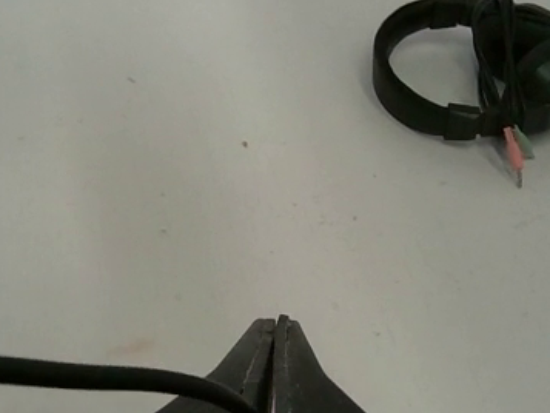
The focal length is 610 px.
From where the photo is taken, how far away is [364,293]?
382mm

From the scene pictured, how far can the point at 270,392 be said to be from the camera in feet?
0.323

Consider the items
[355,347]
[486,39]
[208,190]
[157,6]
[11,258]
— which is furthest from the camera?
[157,6]

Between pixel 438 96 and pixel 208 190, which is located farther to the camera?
pixel 438 96

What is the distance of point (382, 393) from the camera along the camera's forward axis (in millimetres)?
334

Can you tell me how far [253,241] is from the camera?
40.6 centimetres

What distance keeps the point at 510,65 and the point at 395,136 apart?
10.2cm

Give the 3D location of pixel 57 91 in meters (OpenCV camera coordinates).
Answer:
(-0.173, -0.090, 0.499)

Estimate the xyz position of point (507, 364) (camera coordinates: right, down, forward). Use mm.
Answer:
(141, 96, 352)

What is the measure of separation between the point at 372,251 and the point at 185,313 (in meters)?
0.131

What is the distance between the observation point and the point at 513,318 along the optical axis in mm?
376

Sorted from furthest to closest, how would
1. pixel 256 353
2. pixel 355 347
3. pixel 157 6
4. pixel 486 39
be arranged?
pixel 157 6
pixel 486 39
pixel 355 347
pixel 256 353

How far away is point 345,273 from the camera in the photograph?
39.2 centimetres

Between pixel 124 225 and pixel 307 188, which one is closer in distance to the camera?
pixel 124 225

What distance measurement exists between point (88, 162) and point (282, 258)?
16.2 cm

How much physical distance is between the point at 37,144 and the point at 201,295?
18.3cm

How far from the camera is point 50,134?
46.4cm

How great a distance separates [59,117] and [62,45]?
9.8cm

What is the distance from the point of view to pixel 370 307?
0.374 meters

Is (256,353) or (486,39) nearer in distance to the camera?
(256,353)

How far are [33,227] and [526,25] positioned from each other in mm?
408

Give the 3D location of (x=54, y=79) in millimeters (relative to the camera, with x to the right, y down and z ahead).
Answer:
(-179, -102, 510)

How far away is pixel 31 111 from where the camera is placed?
0.481 metres
